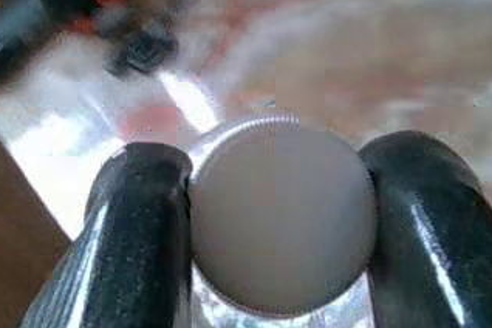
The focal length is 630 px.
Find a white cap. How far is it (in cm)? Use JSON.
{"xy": [282, 192], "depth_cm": 8.9}
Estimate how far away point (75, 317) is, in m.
0.060
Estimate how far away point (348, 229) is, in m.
0.087
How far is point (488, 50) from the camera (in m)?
0.355
